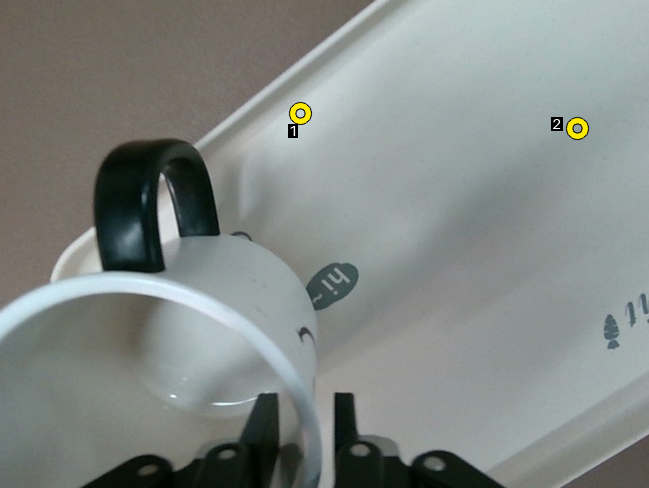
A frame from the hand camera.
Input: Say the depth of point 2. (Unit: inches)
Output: 7.1 inches
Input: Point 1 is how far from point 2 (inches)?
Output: 4.6 inches
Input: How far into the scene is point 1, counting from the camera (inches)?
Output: 7.0 inches
